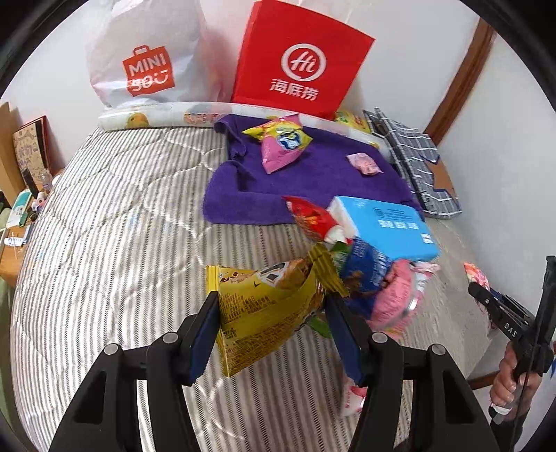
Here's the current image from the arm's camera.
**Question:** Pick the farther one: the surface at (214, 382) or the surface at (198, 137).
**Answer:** surface at (198, 137)

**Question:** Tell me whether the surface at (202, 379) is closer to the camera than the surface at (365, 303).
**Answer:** yes

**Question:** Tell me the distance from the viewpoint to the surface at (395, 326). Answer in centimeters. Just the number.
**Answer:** 18.2

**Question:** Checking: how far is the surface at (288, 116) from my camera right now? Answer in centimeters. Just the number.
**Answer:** 32.0

